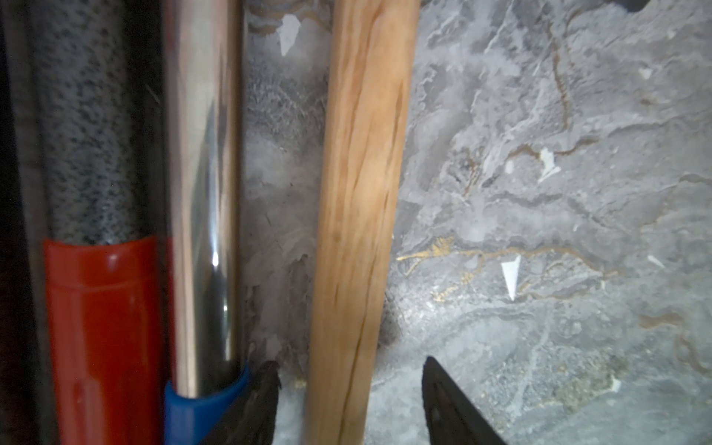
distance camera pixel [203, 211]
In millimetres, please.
~67 mm
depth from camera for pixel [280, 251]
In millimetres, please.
~96 mm
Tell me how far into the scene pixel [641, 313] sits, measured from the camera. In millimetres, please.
~129 mm
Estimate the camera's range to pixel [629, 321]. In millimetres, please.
~128 mm
